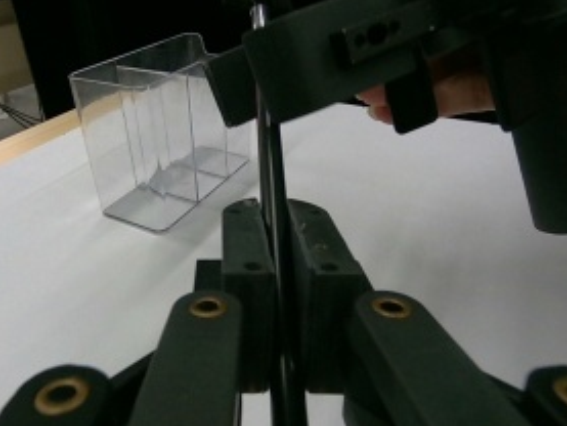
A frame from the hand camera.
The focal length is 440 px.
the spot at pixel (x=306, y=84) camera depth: 4.6 inches.
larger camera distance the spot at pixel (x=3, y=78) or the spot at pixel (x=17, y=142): The spot at pixel (x=3, y=78).
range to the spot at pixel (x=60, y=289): 9.6 inches.
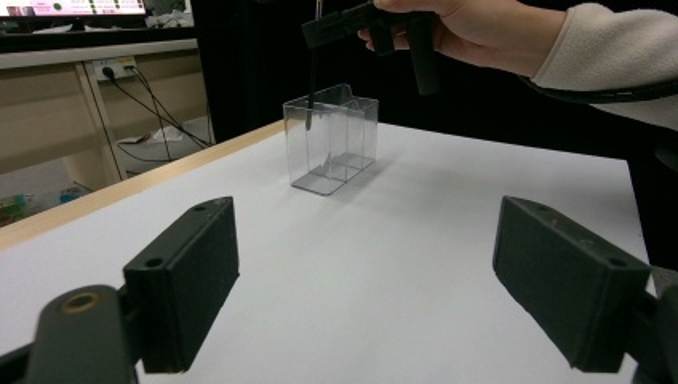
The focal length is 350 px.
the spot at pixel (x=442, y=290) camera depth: 10.7 inches.
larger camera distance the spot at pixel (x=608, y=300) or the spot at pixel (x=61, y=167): The spot at pixel (x=61, y=167).
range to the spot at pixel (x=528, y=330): 9.4 inches.
